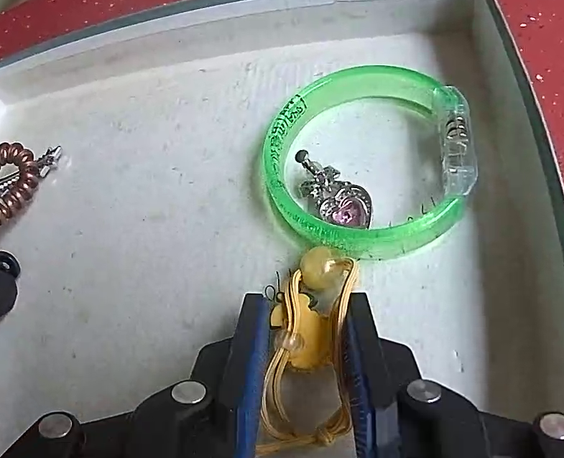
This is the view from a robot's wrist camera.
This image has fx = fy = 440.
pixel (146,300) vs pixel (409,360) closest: pixel (409,360)
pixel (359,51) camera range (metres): 0.183
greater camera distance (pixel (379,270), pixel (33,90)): pixel (33,90)
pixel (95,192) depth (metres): 0.184
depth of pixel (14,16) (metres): 0.330
